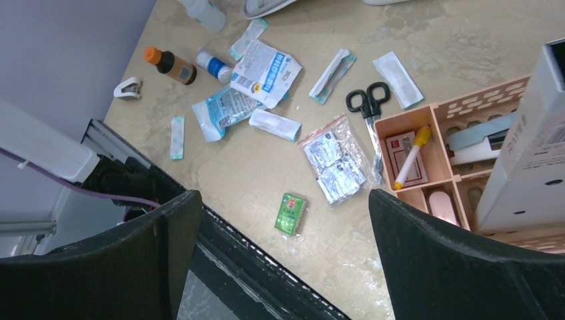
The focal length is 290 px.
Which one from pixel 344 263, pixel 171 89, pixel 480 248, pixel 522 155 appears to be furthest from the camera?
pixel 171 89

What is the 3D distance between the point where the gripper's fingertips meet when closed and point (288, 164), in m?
0.32

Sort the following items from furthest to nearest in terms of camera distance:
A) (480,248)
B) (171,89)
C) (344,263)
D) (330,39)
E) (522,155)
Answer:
(171,89)
(330,39)
(344,263)
(522,155)
(480,248)

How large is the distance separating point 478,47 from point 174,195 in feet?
1.81

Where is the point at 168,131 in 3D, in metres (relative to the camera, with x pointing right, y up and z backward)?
(-0.252, 0.071, -0.607)

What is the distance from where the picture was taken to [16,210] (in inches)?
27.13

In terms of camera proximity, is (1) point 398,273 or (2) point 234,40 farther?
(2) point 234,40

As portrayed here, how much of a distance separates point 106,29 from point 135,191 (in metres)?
0.40

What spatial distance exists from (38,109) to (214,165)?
0.44m

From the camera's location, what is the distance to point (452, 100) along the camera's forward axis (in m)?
0.30

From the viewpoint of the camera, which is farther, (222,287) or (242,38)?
(242,38)

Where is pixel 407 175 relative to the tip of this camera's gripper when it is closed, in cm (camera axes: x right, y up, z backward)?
(13.9, 0.3, -18.3)

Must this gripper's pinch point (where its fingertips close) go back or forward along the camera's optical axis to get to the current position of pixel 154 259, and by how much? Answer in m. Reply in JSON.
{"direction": "back", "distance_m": 0.052}

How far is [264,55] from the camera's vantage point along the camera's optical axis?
49.3 cm

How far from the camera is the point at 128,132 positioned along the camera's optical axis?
2.184 feet

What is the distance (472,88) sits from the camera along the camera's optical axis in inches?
14.53

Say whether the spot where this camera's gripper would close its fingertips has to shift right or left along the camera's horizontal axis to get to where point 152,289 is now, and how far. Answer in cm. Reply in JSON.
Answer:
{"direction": "left", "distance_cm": 4.3}

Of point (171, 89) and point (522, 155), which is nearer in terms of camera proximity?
point (522, 155)

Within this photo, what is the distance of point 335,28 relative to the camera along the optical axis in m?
0.47

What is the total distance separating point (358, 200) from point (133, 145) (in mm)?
517

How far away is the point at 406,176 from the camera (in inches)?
12.95

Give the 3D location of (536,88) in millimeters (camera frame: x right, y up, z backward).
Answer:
(93, 29, -107)

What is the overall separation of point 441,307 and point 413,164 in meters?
0.32

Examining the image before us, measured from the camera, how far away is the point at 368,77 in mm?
432

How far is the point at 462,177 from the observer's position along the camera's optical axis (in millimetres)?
285

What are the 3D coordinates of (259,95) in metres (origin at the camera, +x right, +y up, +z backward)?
(-0.047, 0.115, -0.481)

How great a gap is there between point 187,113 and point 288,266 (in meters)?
0.36
